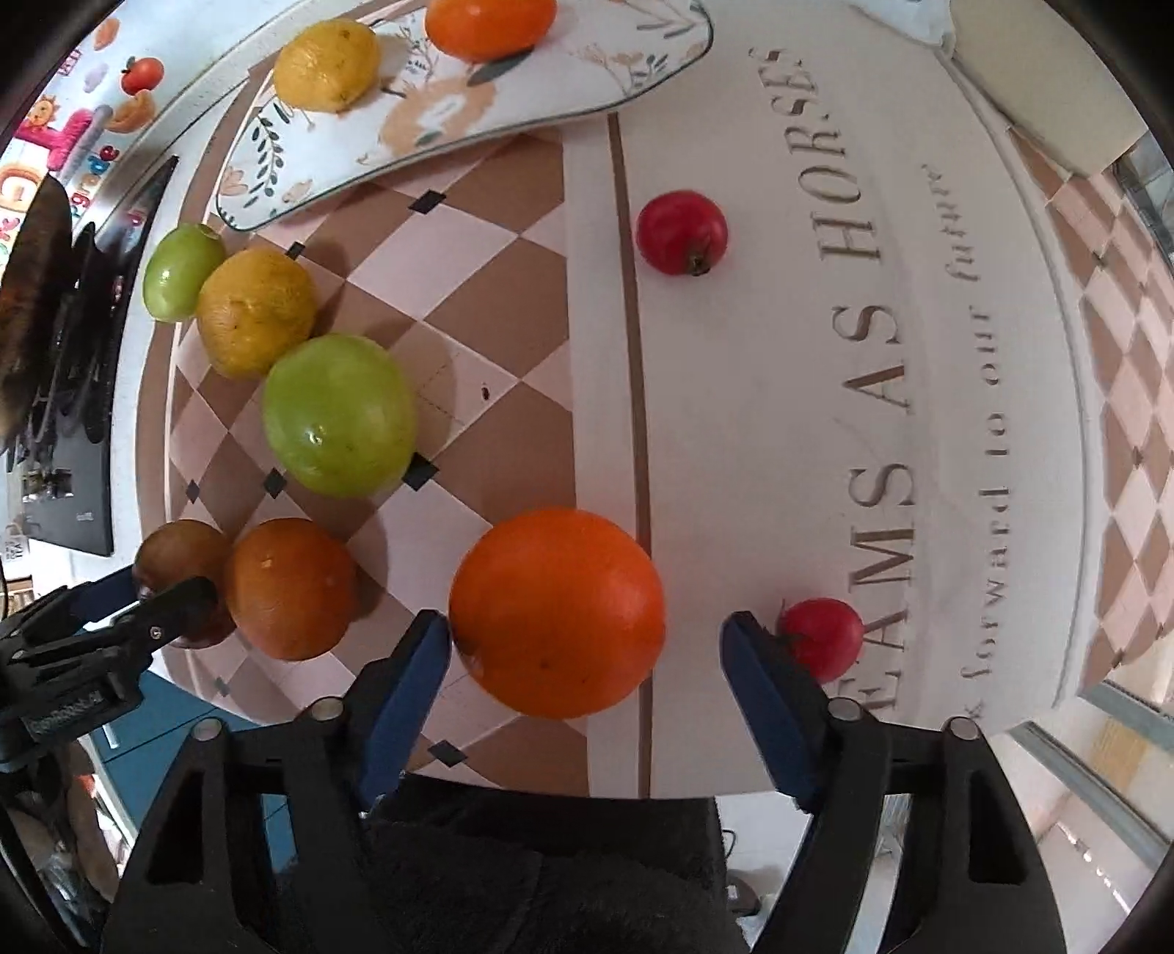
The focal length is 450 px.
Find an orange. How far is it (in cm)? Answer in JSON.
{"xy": [556, 601], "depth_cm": 10.9}
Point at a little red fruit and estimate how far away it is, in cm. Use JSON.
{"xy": [682, 233], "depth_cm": 12.2}
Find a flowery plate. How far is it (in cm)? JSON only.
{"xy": [323, 153], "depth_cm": 16.1}
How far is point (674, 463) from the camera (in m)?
0.148
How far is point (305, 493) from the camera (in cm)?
17.4
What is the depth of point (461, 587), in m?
0.119
